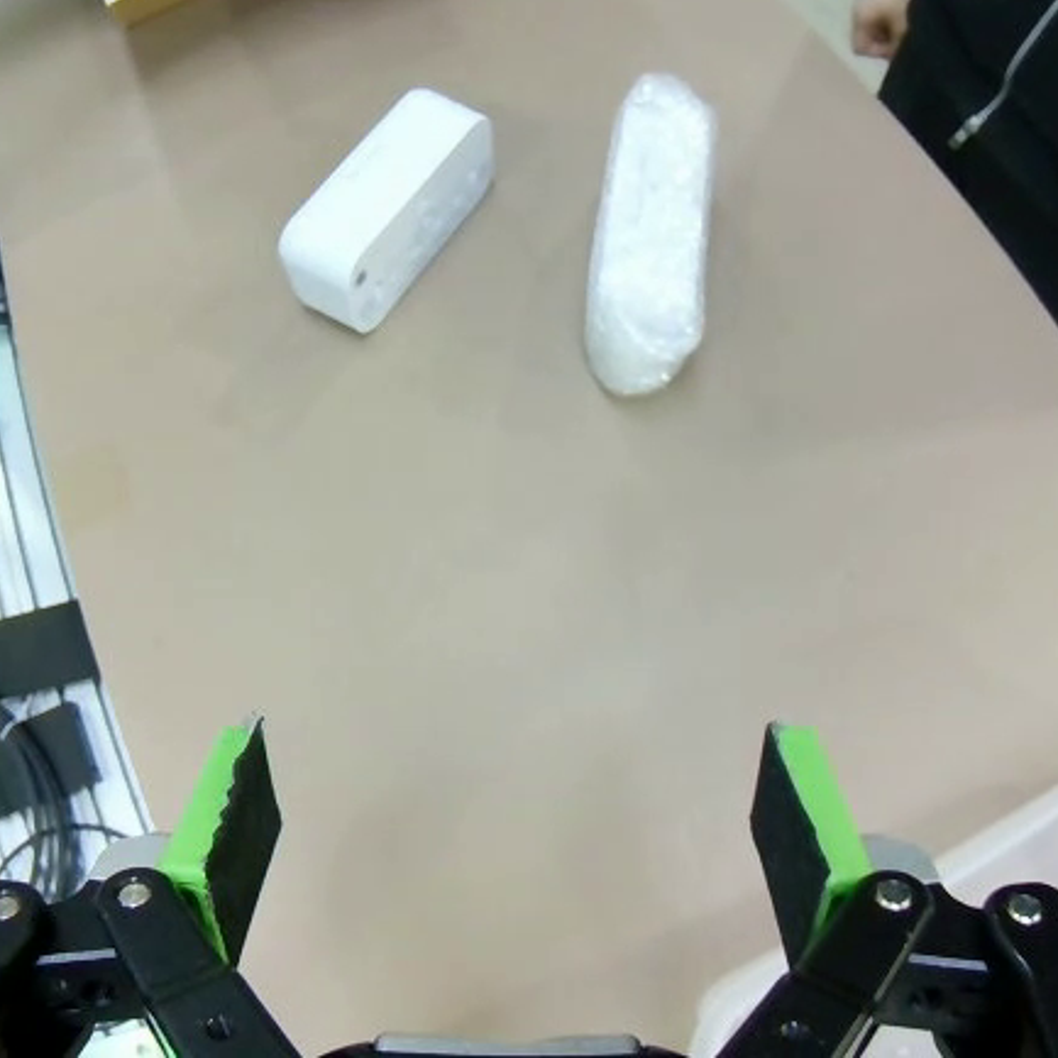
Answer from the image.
The actual length of the plain white brick near <389, 208> is close to 14 centimeters.
